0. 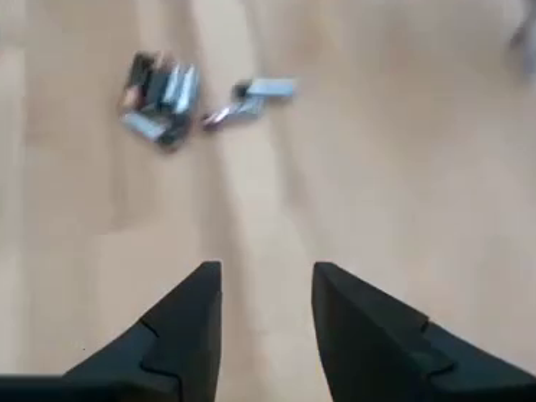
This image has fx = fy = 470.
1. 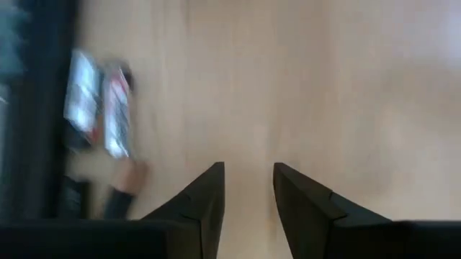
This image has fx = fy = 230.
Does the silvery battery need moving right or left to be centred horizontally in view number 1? right
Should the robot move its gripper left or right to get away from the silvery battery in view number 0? right
